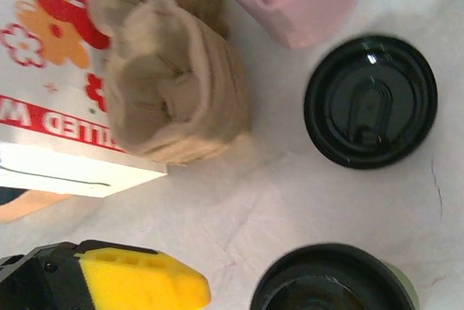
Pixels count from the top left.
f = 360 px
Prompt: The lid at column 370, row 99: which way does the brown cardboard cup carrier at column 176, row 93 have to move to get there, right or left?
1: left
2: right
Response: 2: right

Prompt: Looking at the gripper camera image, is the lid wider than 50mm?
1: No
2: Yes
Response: 2: Yes

